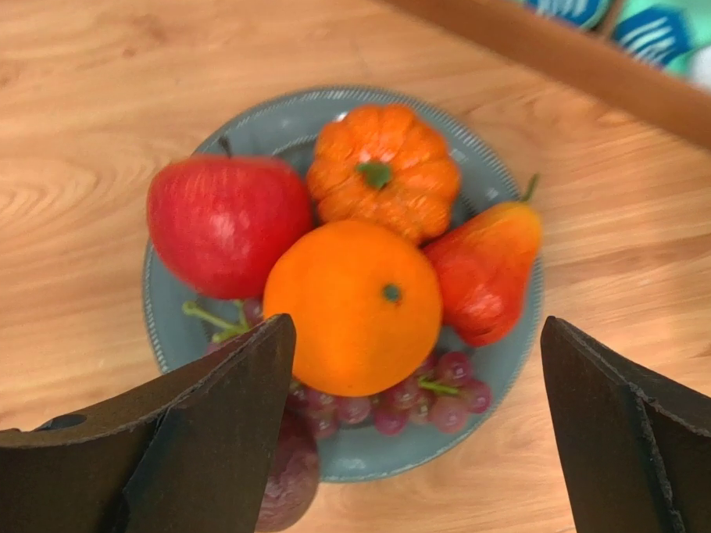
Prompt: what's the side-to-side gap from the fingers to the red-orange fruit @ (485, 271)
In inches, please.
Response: Right 1.2 inches

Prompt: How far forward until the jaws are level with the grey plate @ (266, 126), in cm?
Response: 16.5 centimetres

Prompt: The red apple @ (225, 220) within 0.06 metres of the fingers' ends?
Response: Nope

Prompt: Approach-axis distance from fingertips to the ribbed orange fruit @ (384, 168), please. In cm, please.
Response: 11.2 centimetres

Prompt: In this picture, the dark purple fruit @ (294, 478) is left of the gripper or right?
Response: Left

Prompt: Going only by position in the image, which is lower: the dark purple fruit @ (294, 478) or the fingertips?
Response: The dark purple fruit @ (294, 478)

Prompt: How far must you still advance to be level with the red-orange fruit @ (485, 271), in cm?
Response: 7.4 centimetres

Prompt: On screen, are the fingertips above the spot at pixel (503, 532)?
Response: Yep

